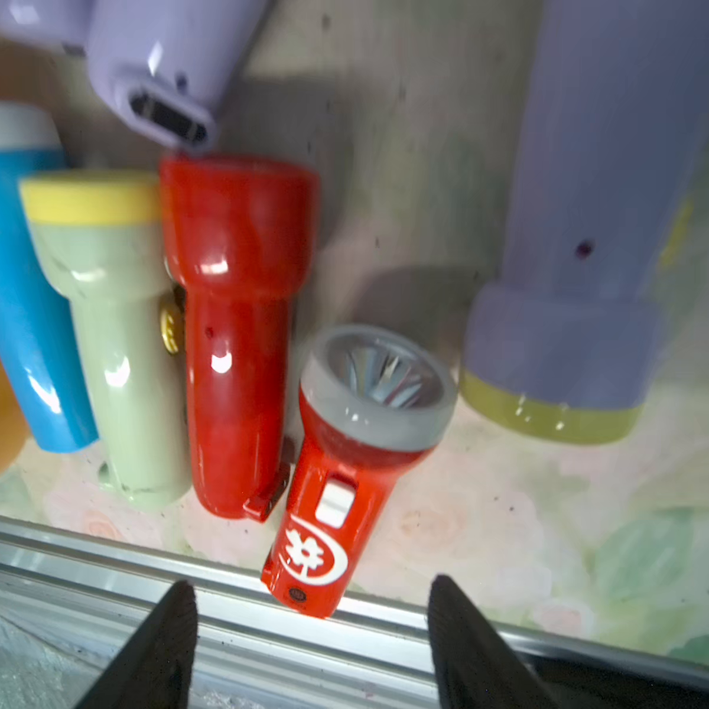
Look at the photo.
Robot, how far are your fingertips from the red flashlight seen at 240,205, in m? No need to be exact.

roughly 0.09 m

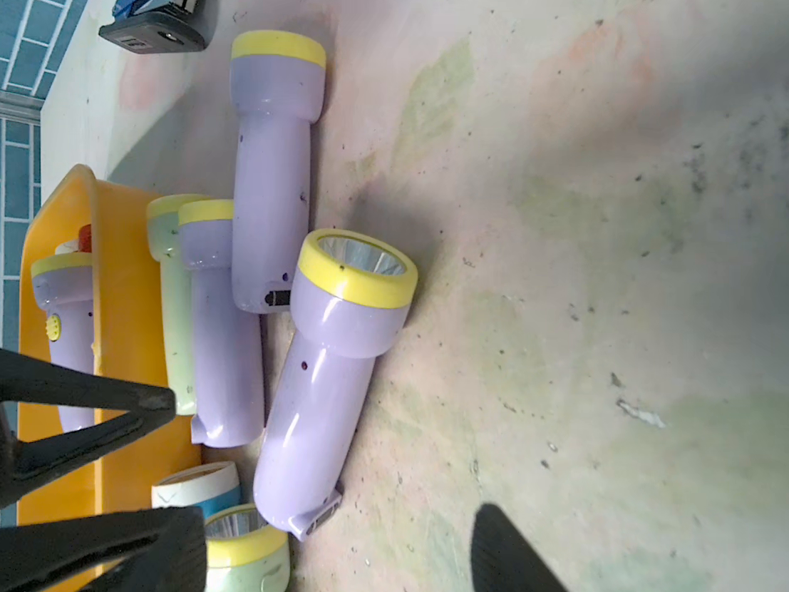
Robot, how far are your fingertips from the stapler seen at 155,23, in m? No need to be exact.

roughly 0.32 m

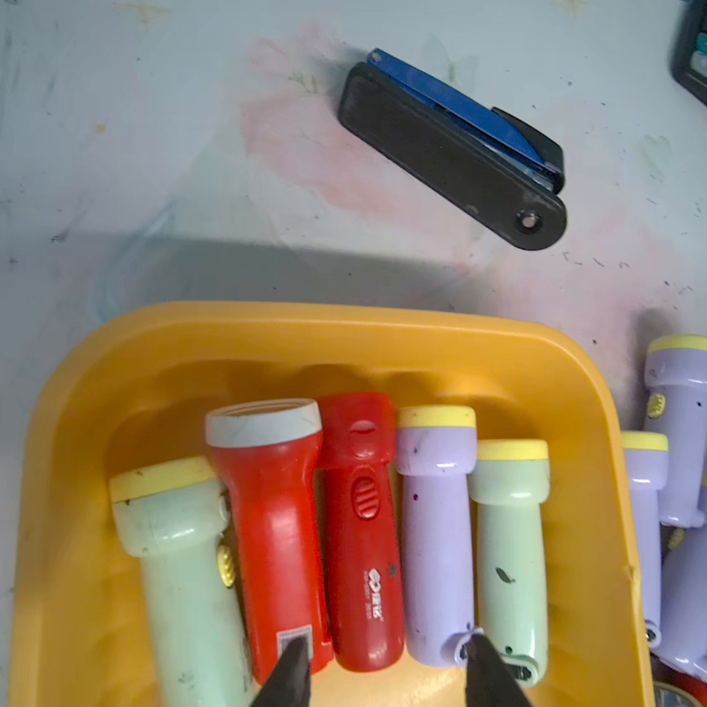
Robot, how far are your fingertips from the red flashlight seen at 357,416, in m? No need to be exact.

roughly 0.12 m

